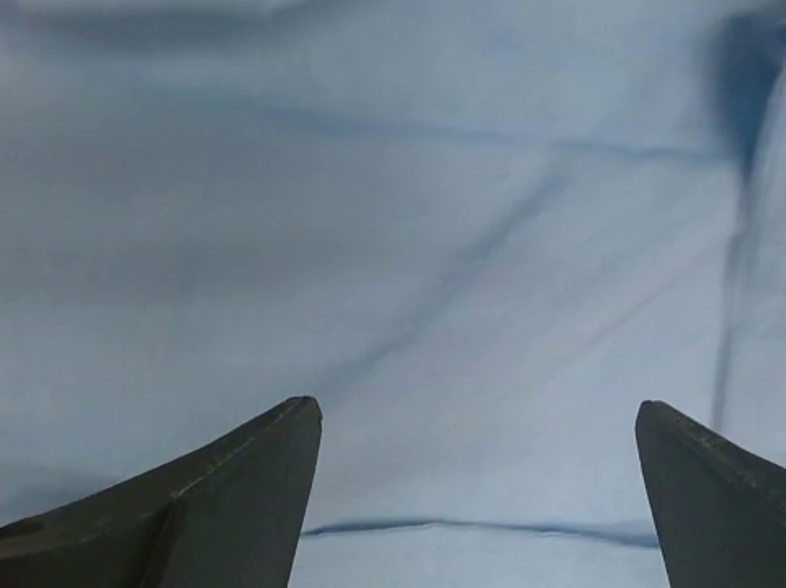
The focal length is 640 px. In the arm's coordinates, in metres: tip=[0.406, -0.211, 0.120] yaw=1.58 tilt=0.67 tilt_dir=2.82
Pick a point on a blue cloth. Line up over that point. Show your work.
Blue cloth: at (486, 193)
Going straight down, the gripper lands at: (415, 321)
Error right in the image ≈ 0.026 m
Error up in the image ≈ 0.048 m
Image right, in the arm's axes = (cos(yaw), sin(yaw)) = (cos(1.58), sin(1.58)) = (-0.009, 1.000)
Image up, in the arm's axes = (-sin(yaw), cos(yaw)) = (-1.000, -0.009)
Move = error right * image right + error up * image up = 0.026 * (-0.009, 1.000) + 0.048 * (-1.000, -0.009) = (-0.048, 0.026) m
Target = tip + move = (0.406, -0.211) + (-0.048, 0.026) = (0.358, -0.185) m
Length of the move = sqrt((-0.048)^2 + 0.026^2) = 0.055 m
Lined up to begin with (within 0.02 m)? 0.055 >= 0.02, so no
